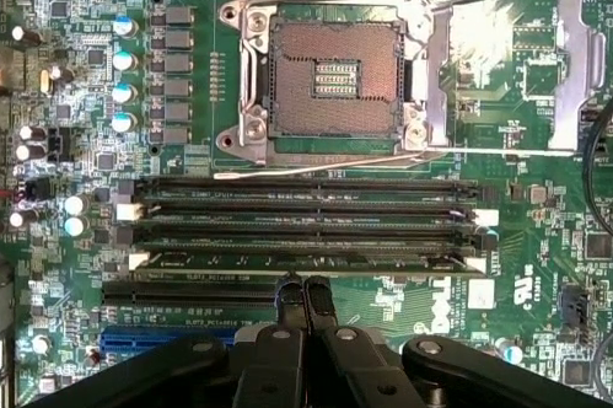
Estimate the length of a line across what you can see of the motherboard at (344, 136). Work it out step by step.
Actual size ~ 22.5 cm
Edge pixels: (6, 136), (582, 136)
Size in the image = 582 - 6 = 576 px
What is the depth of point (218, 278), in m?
0.215
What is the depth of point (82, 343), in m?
0.217
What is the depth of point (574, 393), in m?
0.083
